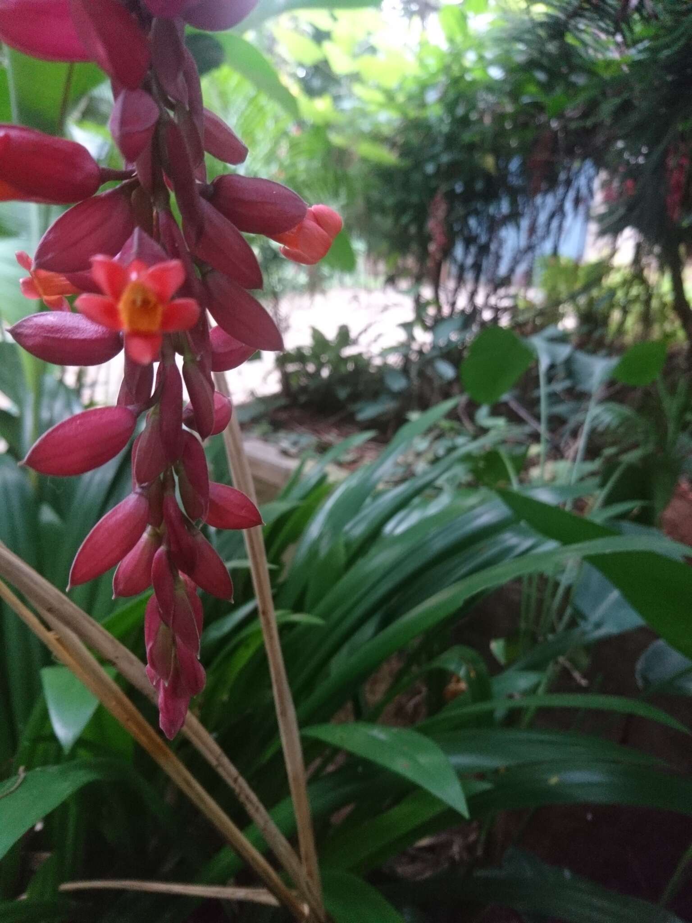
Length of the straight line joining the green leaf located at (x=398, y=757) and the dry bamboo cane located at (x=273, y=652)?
Around 140 millimetres

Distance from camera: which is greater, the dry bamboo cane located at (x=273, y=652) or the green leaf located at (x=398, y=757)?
The green leaf

